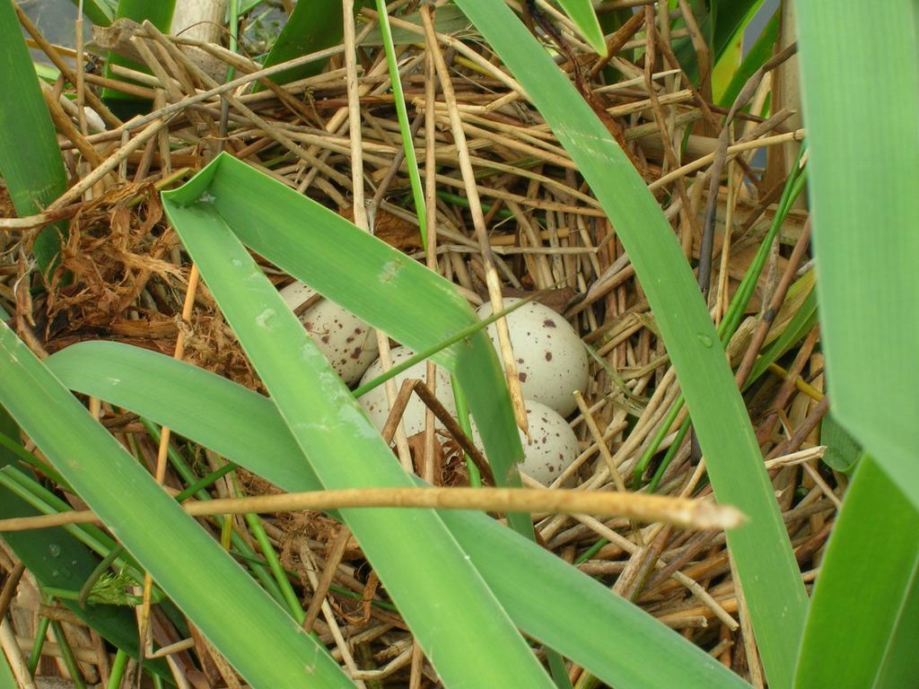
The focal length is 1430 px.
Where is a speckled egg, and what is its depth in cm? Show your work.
Pixel: (544, 353)
Edge pixels: (509, 298), (576, 407)
Span in the image = √((576 − 509)² + (407 − 298)²) = 128 px
Physical span ≈ 4.2 cm
Depth = focal length × physical span ÷ span in the image = 1430 × 4.2 ÷ 128 = 46.9 cm
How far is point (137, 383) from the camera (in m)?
0.28
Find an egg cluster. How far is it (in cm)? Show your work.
Pixel: (531, 353)
Edge pixels: (280, 293), (575, 404)
Span in the image = √((575 − 280)² + (404 − 293)²) = 315 px
Physical span ≈ 10.3 cm
Depth = focal length × physical span ÷ span in the image = 1430 × 10.3 ÷ 315 = 46.8 cm
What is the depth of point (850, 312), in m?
0.21
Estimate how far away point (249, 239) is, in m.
0.29
